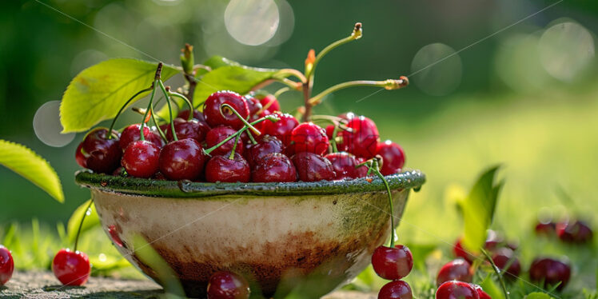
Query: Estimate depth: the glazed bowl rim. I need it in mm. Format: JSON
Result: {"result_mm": 418}
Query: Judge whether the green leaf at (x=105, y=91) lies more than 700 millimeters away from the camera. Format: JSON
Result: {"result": false}
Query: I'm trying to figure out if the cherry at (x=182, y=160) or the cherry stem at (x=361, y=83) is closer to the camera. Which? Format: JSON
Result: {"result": "cherry"}
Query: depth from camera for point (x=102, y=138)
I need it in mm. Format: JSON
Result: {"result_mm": 475}
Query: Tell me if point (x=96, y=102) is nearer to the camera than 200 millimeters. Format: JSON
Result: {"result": false}
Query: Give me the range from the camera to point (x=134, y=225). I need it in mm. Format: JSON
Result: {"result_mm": 449}
